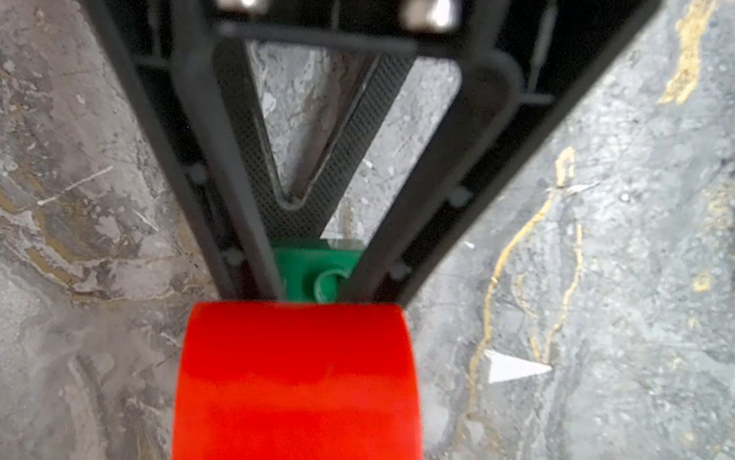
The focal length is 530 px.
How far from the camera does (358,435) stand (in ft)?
0.231

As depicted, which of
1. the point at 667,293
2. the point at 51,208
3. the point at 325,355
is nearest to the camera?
the point at 325,355

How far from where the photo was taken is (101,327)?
0.157 metres

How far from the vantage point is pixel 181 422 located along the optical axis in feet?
0.220

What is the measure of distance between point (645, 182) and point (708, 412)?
6.8 cm

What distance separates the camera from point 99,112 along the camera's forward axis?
0.492 ft

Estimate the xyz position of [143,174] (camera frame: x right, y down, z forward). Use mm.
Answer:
(-68, -15, 153)

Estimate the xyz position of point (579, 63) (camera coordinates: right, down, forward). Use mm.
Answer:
(25, -19, 71)

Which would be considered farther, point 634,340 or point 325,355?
point 634,340

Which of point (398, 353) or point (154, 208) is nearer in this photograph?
point (398, 353)

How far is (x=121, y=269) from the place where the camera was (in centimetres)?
15.6

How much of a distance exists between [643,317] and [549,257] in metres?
0.033

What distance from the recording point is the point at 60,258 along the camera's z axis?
15.3 centimetres

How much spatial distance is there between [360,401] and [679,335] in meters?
0.137

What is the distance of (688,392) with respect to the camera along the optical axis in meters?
0.176

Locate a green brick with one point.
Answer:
[306, 264]

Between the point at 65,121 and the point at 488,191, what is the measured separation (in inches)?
5.05

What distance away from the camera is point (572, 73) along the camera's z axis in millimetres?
72
